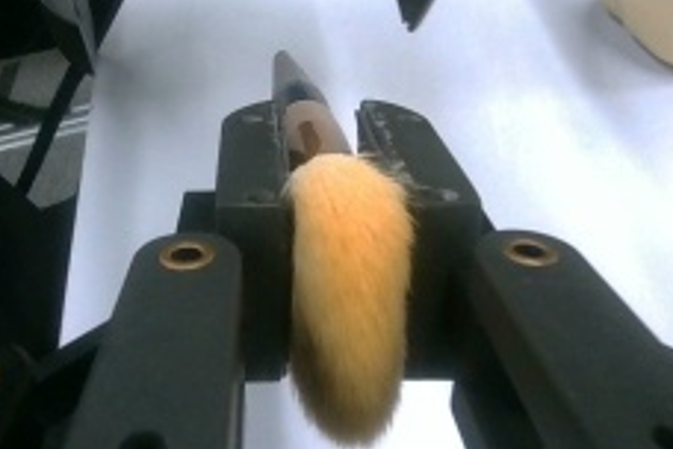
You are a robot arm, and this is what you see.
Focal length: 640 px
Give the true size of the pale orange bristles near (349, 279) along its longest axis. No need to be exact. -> 0.03 m.
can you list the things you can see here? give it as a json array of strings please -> ["black gripper", "fuzzy orange-yellow bristles", "pointed object with a brownish and dark body", "white surface", "dark pointed object at the top edge", "beige rounded object in the top right corner"]
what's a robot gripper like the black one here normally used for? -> it's used for grabbing, holding and moving objects.
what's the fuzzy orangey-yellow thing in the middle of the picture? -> it looks like the soft, furry bristles of a brush.
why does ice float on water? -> water expands as it freezes, so ice is less dense than liquid water.
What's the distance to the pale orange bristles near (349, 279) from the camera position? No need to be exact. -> 0.07 m.
